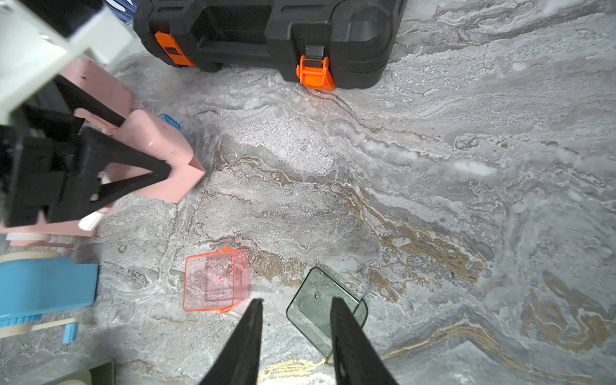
lateral move to align with the pink translucent tray at [217, 282]: 4in to the left
remaining fingertip advance to the pink translucent tray at [217, 282]: 4in
